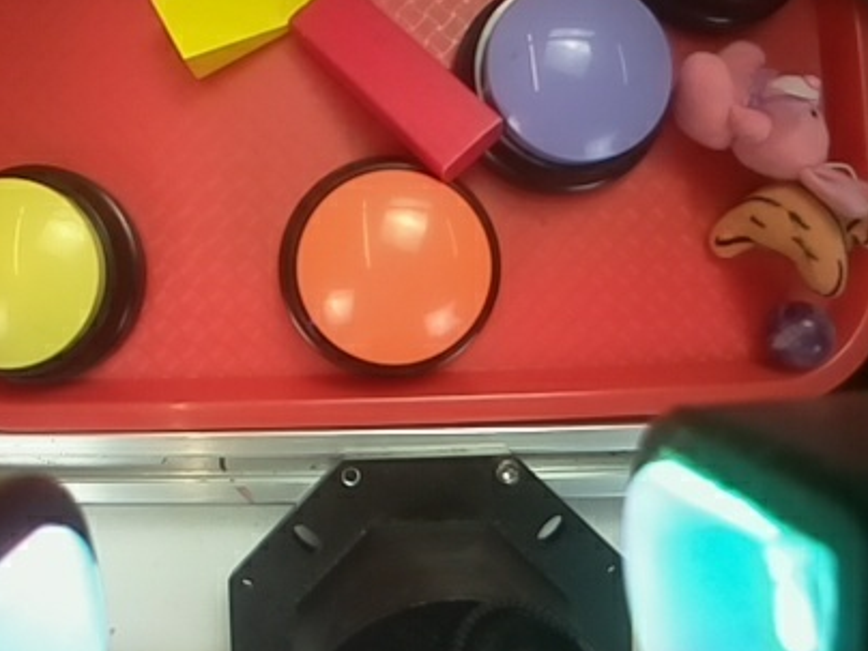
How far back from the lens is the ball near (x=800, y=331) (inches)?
10.9 in

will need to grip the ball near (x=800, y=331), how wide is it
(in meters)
0.025 m

